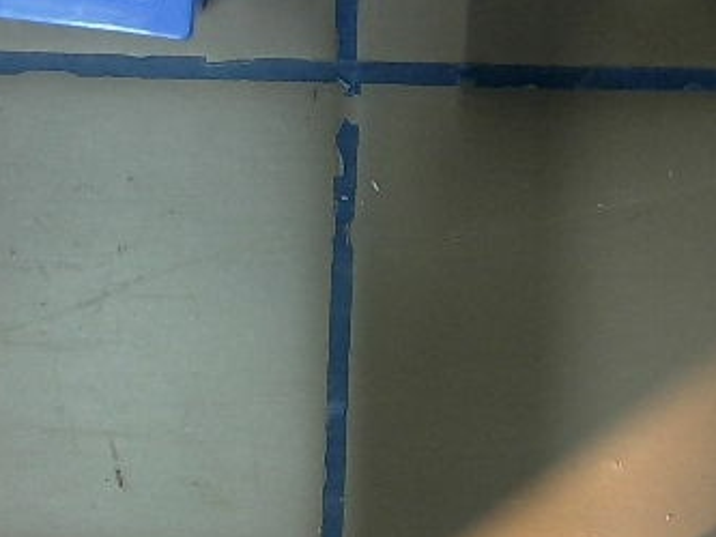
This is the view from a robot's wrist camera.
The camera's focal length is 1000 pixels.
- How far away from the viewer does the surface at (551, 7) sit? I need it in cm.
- approximately 44.1cm
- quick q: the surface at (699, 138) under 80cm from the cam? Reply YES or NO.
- YES
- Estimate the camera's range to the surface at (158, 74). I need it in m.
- approximately 0.439m
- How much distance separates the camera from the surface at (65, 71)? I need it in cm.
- approximately 43.6cm
